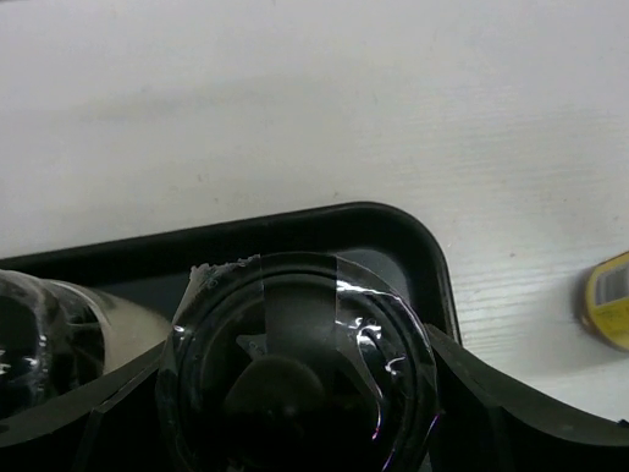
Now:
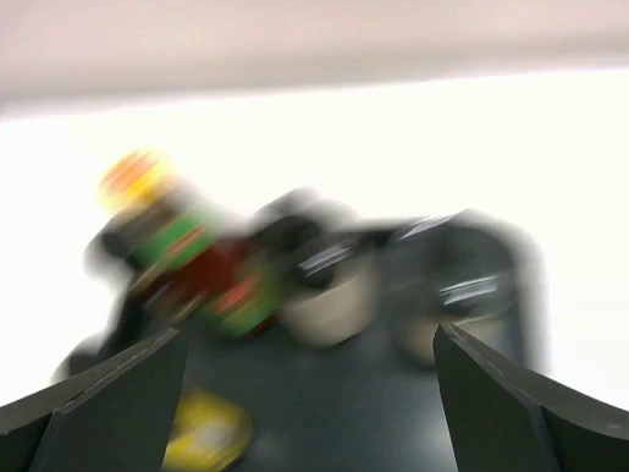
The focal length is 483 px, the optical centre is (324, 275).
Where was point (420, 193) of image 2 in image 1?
[234, 171]
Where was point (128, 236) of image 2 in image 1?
out of view
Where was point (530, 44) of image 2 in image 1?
out of view
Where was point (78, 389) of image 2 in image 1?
on the gripper
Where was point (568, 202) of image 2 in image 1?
[461, 153]
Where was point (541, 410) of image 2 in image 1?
on the gripper
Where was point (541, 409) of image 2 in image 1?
on the gripper
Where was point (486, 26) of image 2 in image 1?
out of view
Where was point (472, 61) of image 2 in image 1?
out of view
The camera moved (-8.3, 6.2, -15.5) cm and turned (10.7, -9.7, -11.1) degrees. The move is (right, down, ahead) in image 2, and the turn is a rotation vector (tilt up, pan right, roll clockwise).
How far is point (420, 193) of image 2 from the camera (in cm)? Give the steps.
In image 1: (234, 171)
Lens distortion: small
Without the rotation = (234, 171) rotated by (-10.7, 9.7, 11.1) degrees = (330, 256)
Parallax in x = 330 - 420 = -90 px
Pixels from centre = 330 - 324 = 6 px
Depth = (focal length * move right - pixels from centre * move ahead) / parallax = (483 * (-8.3) - 6 * (-15.5)) / (-90) = (-4008.9 - (-93)) / (-90) = -3915.9 / (-90) = 43.5 cm
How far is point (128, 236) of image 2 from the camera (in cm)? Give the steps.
In image 1: out of view, so can't triangulate
Depth ~ 31.8 cm
